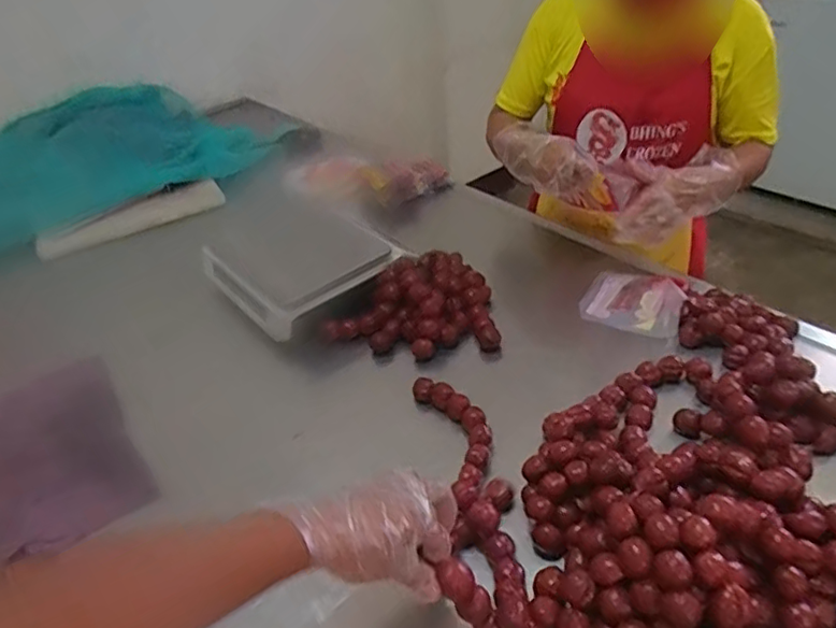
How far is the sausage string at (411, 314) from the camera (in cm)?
108.1
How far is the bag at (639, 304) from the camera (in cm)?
107.9
